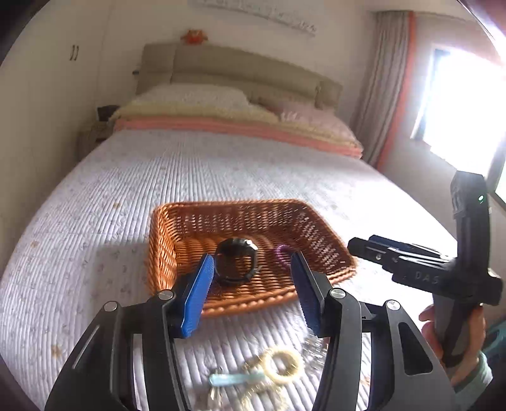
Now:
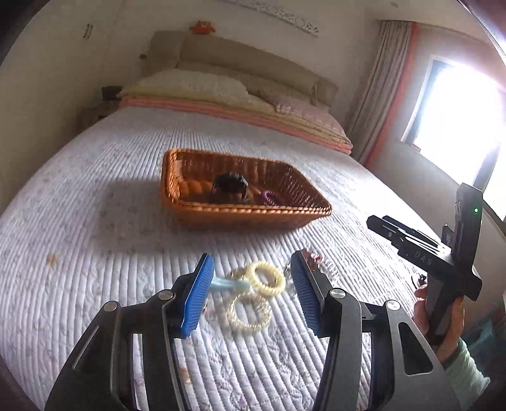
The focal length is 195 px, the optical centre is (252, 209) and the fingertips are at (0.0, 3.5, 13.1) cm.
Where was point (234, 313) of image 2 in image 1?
[249, 404]
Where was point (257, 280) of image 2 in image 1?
[273, 367]
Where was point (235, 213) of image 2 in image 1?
[244, 308]
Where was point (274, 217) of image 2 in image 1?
[292, 297]
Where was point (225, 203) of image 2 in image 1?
[231, 288]
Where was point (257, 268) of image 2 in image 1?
[273, 355]
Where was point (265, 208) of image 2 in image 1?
[280, 293]
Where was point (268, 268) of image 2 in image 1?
[285, 352]
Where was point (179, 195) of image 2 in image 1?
[176, 267]
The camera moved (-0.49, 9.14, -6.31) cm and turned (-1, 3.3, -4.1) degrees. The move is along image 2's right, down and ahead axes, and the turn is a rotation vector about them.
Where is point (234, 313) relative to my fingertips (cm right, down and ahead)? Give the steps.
In image 1: (249, 404)
Lens distortion: too large to triangulate
Depth ≈ 19.4 cm
Right of the camera ≈ -2.1 cm
Down from the camera ≈ 11.6 cm
From the fingertips = (right, down, depth) - fingertips = (-2.1, 11.6, 19.4) - (0.0, 3.5, 13.1) = (-2.1, 8.1, 6.3) cm
Between the fingers? no
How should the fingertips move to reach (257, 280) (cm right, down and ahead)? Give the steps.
In image 1: (273, 367)
Lens distortion: too large to triangulate
Depth ≈ 22.4 cm
Right of the camera ≈ 0.6 cm
Down from the camera ≈ 8.6 cm
From the fingertips = (right, down, depth) - fingertips = (0.6, 8.6, 22.4) - (0.0, 3.5, 13.1) = (0.6, 5.1, 9.3) cm
Between the fingers? no
